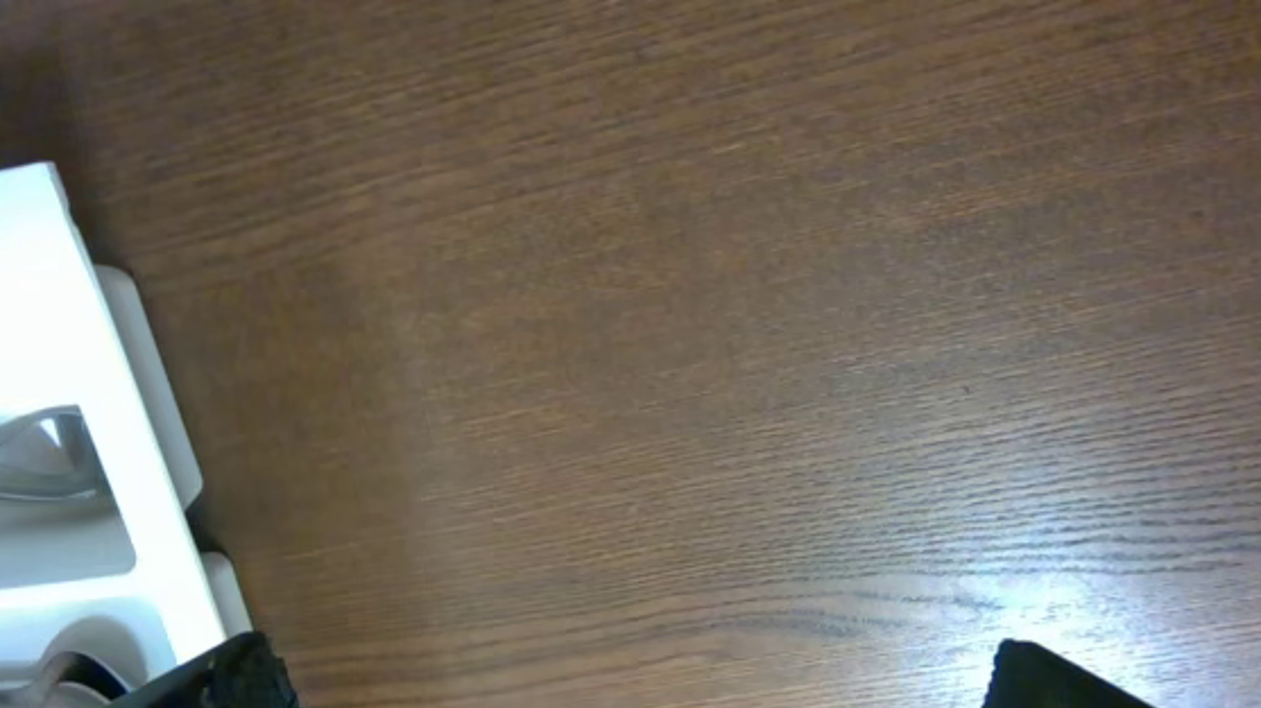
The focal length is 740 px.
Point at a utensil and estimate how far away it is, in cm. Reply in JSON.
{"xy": [28, 460], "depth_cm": 25.9}
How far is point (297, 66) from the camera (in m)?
0.222
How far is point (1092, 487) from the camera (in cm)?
23.8
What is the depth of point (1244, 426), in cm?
23.0
